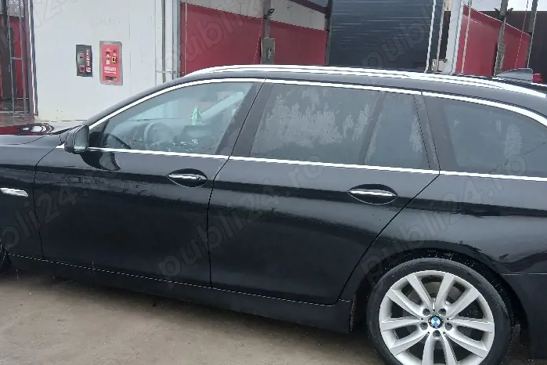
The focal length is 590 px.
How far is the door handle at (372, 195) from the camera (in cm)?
267.7
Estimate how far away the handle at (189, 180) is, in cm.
298.9
